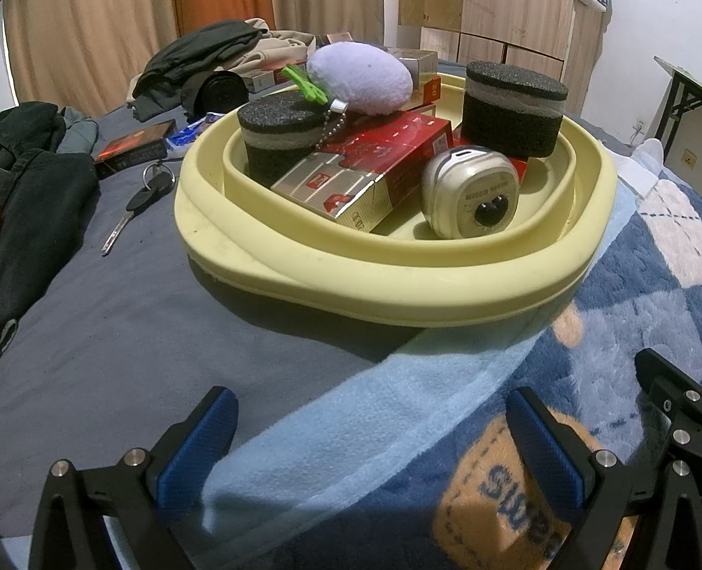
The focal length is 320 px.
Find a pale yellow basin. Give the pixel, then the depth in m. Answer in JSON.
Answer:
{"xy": [399, 291], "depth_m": 0.078}

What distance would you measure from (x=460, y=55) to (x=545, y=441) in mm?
1895

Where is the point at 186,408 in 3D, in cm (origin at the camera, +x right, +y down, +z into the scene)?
(-5.7, 4.1, 9.2)

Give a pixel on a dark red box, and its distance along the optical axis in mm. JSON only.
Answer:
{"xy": [136, 149], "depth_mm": 202}

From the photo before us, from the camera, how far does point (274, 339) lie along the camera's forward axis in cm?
10.8

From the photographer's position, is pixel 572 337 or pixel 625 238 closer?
pixel 572 337

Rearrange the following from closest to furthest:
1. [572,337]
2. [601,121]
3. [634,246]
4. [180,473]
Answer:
1. [180,473]
2. [572,337]
3. [634,246]
4. [601,121]

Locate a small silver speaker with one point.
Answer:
(472,193)

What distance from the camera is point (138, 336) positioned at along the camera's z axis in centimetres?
11.1

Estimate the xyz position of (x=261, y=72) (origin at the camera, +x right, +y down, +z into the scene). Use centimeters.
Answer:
(-10.1, -23.1, 27.9)

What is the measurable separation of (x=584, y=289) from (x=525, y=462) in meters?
0.076

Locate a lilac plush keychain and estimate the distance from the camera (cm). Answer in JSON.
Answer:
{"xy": [361, 82], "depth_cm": 10.8}

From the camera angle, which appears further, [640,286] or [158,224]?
[158,224]

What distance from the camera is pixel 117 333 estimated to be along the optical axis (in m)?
0.112

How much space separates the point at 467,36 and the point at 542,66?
1.445 ft

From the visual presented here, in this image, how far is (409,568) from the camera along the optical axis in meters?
0.058

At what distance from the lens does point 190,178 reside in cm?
11.6

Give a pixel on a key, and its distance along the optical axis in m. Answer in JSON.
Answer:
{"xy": [139, 203], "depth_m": 0.165}

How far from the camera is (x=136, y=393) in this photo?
9.5cm

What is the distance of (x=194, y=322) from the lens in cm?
11.5

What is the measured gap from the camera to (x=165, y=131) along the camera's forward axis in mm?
210

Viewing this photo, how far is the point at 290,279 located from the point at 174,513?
71mm
